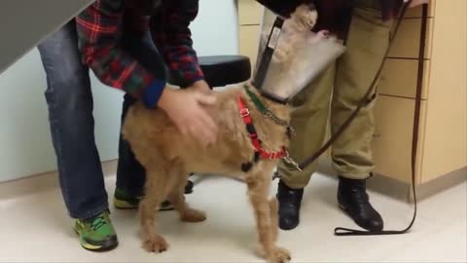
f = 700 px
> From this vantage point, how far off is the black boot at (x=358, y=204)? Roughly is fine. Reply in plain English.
233 centimeters.
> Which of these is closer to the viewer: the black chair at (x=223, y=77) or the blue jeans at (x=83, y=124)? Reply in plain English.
The blue jeans, I think.
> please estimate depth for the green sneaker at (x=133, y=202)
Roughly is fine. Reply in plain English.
Close to 250 centimeters.
